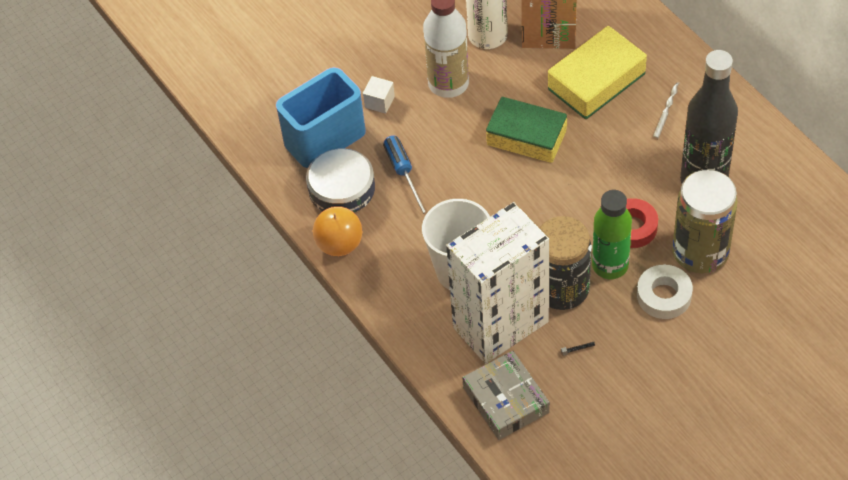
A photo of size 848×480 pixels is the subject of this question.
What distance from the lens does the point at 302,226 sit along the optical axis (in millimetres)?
2225

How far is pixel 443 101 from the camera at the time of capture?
232.3cm

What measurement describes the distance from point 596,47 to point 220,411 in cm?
99.3

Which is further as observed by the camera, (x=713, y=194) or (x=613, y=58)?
(x=613, y=58)

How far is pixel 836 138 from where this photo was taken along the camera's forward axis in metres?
2.52

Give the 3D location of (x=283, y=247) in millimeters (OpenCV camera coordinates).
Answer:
(-246, 13, 3107)

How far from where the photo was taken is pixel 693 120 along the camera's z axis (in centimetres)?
210.8

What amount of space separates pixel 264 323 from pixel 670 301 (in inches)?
42.29

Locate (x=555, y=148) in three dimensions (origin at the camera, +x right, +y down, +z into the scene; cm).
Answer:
(16.7, -11.6, 224.8)

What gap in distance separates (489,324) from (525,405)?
0.10 meters

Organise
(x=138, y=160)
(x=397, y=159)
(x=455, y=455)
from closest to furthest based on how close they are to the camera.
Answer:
(x=397, y=159)
(x=455, y=455)
(x=138, y=160)

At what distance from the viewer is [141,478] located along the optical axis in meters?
2.87

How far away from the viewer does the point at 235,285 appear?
306.8 centimetres

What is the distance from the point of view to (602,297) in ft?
7.03

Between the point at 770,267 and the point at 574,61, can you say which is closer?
the point at 770,267

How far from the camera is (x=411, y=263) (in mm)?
2184

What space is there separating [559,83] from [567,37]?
86mm
